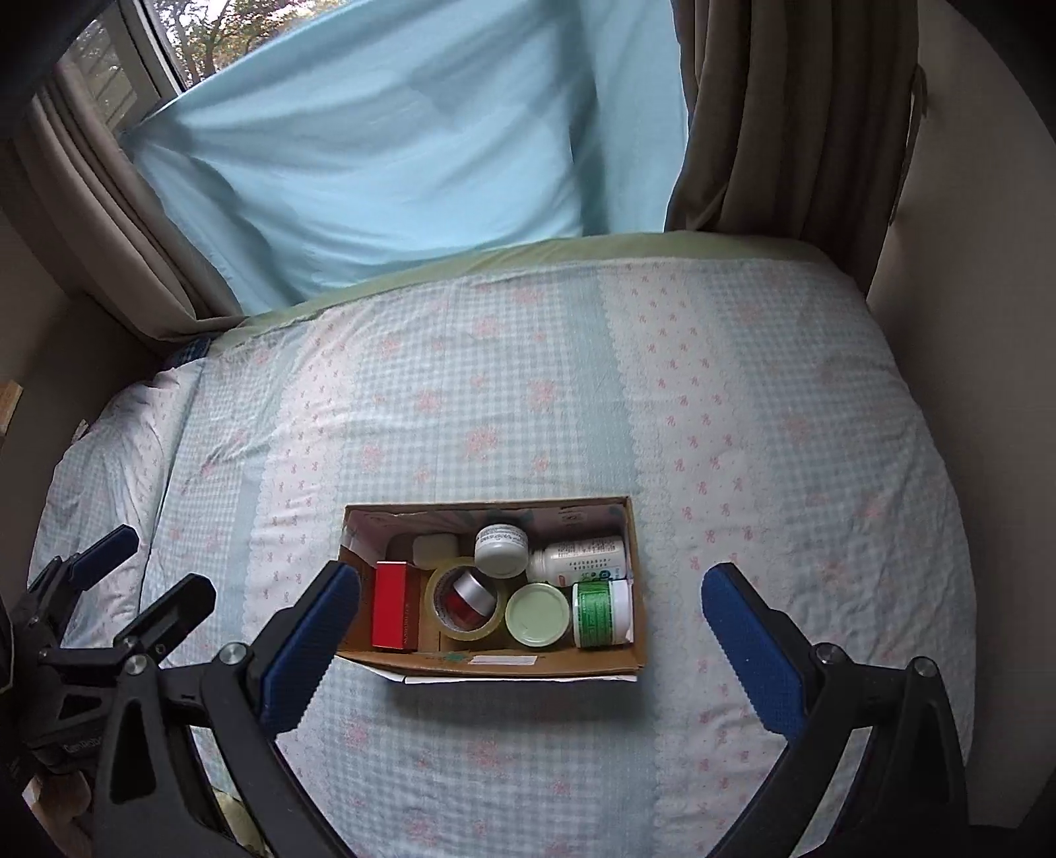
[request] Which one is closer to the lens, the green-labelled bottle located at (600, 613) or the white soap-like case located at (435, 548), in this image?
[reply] green-labelled bottle
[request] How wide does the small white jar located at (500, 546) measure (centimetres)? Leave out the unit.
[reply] 5.6
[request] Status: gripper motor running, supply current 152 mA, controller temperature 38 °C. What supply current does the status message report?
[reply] The reported supply current is 152 mA.
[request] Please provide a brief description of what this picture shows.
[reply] The picture shows an open cardboard box of small containers and other items resting on a bed with a patterned cover, with gripper jaws in the foreground and a curtained window behind.
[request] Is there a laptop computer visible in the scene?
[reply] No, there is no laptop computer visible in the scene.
